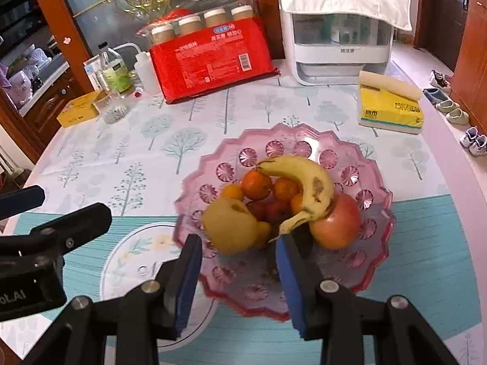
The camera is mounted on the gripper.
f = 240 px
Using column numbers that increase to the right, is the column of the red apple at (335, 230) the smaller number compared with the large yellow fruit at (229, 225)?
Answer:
no
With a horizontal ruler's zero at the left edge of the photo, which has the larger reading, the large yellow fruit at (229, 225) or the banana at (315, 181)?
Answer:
the banana
